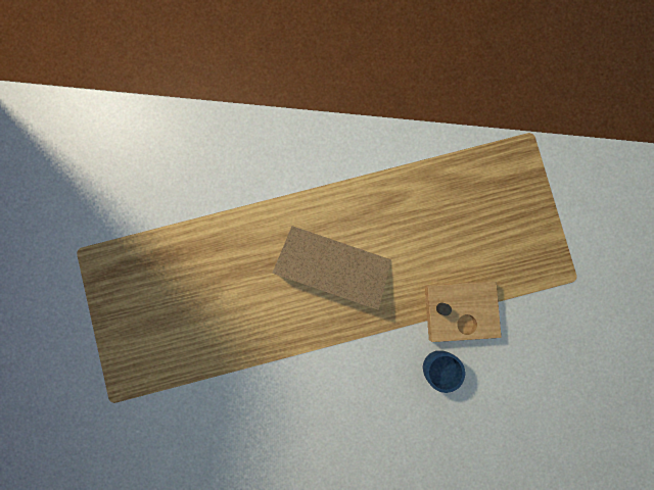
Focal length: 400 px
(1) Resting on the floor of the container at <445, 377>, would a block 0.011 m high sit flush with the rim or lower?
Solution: Yes
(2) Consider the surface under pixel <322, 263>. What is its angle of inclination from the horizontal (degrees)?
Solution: About 25 degrees
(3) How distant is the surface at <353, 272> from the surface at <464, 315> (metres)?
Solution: About 0.152 m
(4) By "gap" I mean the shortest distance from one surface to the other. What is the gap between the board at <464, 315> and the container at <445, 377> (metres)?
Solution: About 0.012 m
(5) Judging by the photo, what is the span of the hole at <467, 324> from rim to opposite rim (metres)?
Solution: About 0.025 m
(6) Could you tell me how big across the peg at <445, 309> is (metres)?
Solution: About 0.014 m
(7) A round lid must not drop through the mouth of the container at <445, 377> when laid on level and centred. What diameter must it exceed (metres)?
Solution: About 0.040 m
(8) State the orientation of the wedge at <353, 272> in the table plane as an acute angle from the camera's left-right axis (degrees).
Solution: About 19 degrees
